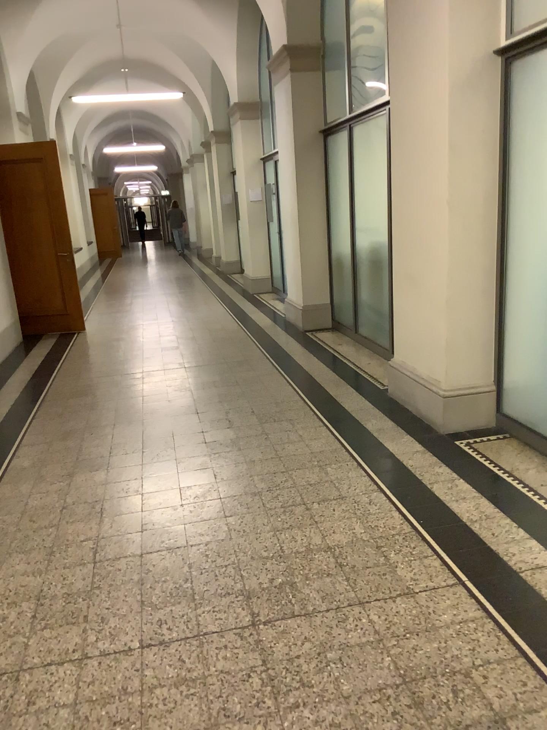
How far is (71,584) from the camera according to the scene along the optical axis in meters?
2.49

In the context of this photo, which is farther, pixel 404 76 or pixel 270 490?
pixel 404 76

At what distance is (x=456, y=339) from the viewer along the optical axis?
369 cm

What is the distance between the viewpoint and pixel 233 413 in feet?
14.4

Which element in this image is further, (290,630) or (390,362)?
(390,362)

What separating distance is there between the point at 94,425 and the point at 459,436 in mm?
2506

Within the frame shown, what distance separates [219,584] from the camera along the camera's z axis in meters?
2.42

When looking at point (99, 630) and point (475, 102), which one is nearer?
point (99, 630)

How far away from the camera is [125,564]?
2.60 m

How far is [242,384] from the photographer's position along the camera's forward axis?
16.4ft

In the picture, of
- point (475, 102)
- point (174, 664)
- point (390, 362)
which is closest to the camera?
point (174, 664)

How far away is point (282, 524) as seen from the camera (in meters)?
2.84

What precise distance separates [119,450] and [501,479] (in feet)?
7.46

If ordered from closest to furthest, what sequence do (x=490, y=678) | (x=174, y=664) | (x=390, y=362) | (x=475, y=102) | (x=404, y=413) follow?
1. (x=490, y=678)
2. (x=174, y=664)
3. (x=475, y=102)
4. (x=404, y=413)
5. (x=390, y=362)

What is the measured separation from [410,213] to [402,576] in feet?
7.85

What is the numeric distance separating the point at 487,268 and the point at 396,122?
1.07m

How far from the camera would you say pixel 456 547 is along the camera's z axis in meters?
2.55

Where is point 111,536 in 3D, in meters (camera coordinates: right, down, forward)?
(-0.76, 0.81, 2.83)

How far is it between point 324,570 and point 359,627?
364mm

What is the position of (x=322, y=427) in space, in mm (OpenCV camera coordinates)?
(312, 428, 4008)

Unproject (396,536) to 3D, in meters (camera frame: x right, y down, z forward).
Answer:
(0.54, 0.76, 2.68)

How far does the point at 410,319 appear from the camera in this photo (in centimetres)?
421

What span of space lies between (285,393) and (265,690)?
2936mm
